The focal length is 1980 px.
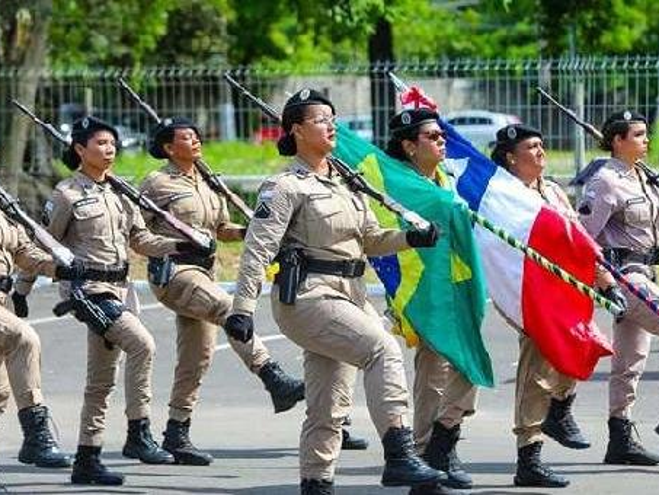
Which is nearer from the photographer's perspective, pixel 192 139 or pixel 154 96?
pixel 192 139

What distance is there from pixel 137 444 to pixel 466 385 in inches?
84.6

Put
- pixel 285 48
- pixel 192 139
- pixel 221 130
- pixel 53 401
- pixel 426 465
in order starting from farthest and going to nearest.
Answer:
pixel 285 48 → pixel 221 130 → pixel 53 401 → pixel 192 139 → pixel 426 465

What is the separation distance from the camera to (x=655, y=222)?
405 inches

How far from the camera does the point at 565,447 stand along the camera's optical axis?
1070 centimetres

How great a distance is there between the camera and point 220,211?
36.4 feet

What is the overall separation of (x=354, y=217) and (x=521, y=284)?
1.20 m

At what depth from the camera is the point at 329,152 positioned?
29.3ft

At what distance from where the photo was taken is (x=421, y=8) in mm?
37016

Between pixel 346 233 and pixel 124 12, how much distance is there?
25439mm

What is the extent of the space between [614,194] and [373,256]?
5.16 ft

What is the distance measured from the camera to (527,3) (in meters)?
28.0

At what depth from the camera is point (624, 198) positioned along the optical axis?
10.2 metres

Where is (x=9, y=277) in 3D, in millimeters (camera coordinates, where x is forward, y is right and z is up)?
(9664, -1559, -145)

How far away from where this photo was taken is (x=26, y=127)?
23521 mm

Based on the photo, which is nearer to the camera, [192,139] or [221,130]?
[192,139]

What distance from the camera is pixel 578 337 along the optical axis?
9.47m

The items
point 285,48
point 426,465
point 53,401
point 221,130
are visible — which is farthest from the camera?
point 285,48

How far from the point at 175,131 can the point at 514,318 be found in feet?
7.81

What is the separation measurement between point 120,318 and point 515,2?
16487 millimetres

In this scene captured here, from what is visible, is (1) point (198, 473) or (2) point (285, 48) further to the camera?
(2) point (285, 48)

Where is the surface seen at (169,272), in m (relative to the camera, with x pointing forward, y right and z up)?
(10.66, -0.86, -0.14)

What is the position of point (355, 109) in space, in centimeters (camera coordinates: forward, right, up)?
(2226, 29, 155)
